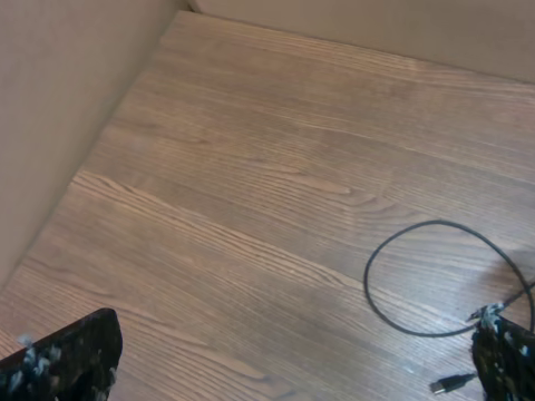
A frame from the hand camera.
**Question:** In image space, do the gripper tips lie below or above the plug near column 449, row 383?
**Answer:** The gripper tips appear above the plug near column 449, row 383 in the image.

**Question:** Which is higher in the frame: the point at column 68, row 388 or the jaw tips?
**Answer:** The jaw tips are higher in the frame.

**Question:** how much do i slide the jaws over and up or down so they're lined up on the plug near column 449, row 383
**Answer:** Adjust 0.182 m right and 0.319 m down.

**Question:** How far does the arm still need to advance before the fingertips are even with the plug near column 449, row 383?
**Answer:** Looks like 0.224 m.

